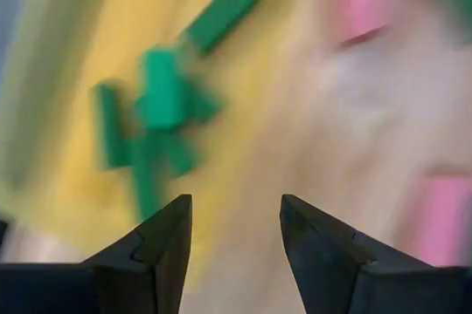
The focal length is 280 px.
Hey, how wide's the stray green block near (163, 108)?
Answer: About 3.1 cm
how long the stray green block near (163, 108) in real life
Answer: About 6.1 cm
